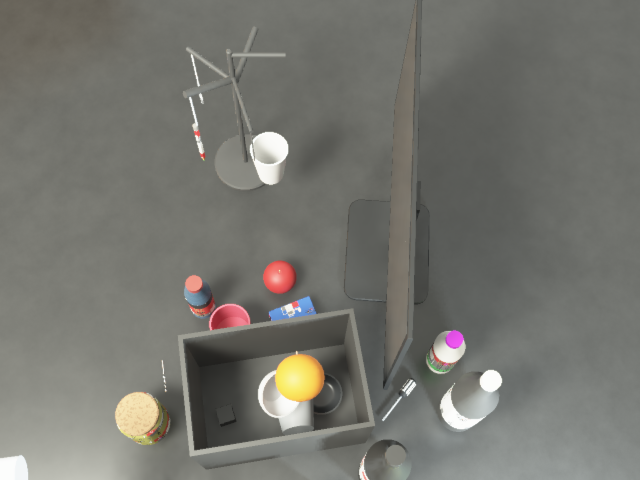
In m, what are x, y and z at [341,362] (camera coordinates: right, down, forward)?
(0.042, 0.238, 1.523)

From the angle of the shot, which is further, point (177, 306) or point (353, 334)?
point (177, 306)

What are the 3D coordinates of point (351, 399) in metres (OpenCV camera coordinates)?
(0.060, 0.305, 1.497)

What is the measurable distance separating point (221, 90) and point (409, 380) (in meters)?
0.761

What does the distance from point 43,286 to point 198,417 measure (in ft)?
1.480

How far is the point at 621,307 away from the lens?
1578mm

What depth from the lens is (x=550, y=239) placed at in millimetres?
1630

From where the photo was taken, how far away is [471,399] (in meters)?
1.285

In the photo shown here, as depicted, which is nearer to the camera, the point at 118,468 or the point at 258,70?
the point at 118,468

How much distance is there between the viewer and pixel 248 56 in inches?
51.58

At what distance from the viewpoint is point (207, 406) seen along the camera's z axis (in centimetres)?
148.8

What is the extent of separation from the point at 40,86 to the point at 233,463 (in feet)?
3.075

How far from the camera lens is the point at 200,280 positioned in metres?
1.428

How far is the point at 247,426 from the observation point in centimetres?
147.5

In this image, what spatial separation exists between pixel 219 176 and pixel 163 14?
17.71 inches

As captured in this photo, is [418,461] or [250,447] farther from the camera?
[418,461]

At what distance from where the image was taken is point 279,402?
1397 mm
